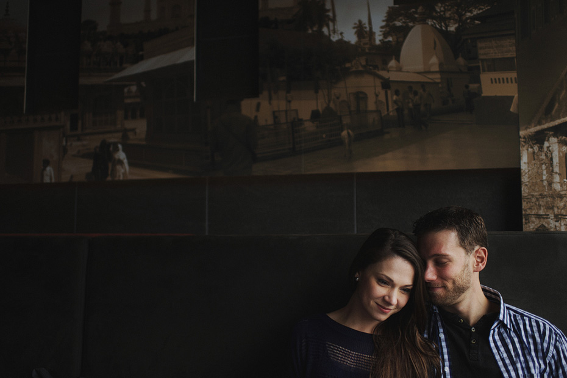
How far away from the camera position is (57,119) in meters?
3.92

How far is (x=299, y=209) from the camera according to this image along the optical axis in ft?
10.5

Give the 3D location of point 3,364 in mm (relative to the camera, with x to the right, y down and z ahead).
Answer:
(-893, 561, 1348)

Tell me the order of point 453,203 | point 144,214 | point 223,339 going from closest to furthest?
point 223,339
point 453,203
point 144,214

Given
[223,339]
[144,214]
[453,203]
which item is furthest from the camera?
[144,214]

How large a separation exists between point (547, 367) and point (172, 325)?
103 cm

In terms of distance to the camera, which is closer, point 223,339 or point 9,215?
point 223,339

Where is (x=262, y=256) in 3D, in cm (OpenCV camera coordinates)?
(-6, 21, 130)

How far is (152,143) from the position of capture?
3.74 metres

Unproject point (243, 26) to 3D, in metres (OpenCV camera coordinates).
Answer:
(-0.34, -1.37, 3.56)

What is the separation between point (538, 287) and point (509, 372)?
0.91 ft

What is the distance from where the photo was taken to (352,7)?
3234 mm

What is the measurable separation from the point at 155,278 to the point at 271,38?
2.60 metres

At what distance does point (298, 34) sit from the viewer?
3357 millimetres

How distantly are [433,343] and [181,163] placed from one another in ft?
9.24

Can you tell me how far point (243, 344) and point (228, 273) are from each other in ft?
0.69

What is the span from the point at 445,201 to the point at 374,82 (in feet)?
3.33

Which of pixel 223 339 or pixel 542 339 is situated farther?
pixel 223 339

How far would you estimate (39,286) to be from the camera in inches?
54.5

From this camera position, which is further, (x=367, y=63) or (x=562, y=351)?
(x=367, y=63)

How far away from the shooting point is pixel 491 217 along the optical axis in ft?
9.20

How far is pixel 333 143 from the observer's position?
3238 mm

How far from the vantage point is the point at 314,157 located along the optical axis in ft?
10.7
